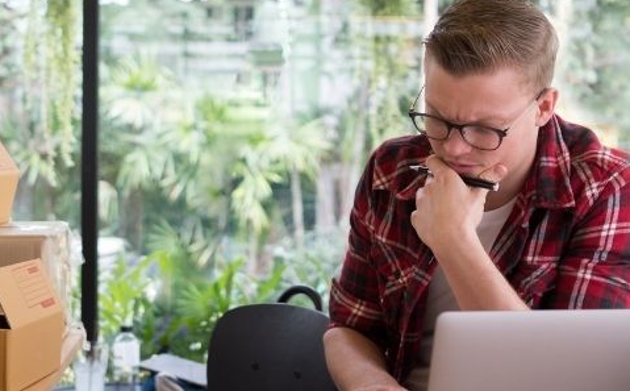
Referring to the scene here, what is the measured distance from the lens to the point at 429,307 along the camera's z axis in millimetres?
2126

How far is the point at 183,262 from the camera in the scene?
143 inches

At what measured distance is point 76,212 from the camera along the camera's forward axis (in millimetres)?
3569

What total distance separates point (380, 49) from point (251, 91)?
0.44 meters

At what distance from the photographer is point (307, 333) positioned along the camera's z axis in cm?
259

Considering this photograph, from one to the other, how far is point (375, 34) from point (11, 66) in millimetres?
1189

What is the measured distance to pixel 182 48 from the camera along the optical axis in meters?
3.63

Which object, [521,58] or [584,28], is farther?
[584,28]

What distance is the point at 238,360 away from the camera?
2619mm

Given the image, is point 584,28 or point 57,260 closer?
point 57,260

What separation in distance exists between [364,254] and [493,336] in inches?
36.6

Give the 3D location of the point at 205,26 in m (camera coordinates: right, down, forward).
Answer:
(-0.36, -0.55, 3.64)

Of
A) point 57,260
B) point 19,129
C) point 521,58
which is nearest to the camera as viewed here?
point 521,58

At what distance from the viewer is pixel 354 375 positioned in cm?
198

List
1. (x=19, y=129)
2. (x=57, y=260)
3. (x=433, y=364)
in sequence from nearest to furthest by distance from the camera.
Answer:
(x=433, y=364) → (x=57, y=260) → (x=19, y=129)

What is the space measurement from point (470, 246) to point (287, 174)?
5.95 ft

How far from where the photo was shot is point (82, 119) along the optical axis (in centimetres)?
356

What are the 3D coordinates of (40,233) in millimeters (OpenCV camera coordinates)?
(-586, 82, 2353)

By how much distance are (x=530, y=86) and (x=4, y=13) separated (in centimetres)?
217

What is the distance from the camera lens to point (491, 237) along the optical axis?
2.10 meters

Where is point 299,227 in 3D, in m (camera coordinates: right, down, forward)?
(-0.05, 0.10, 3.67)

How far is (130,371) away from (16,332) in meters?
1.60

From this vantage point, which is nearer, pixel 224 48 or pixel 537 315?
pixel 537 315
